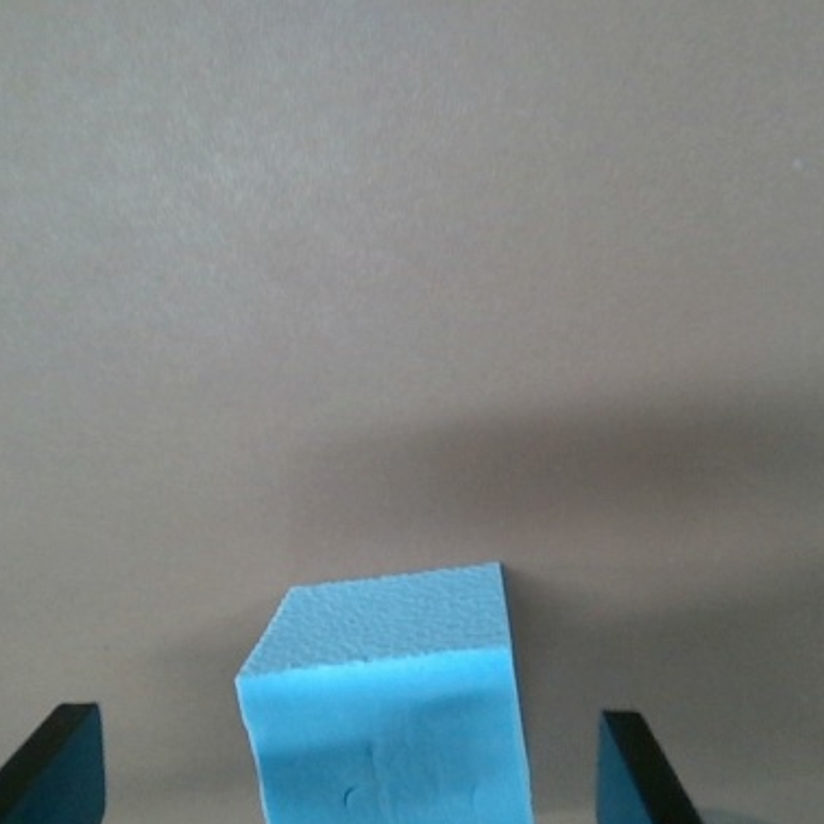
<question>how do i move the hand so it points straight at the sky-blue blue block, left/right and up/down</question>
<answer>0.003 meters right and 0.007 meters up</answer>
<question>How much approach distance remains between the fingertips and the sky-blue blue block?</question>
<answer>0.005 meters</answer>
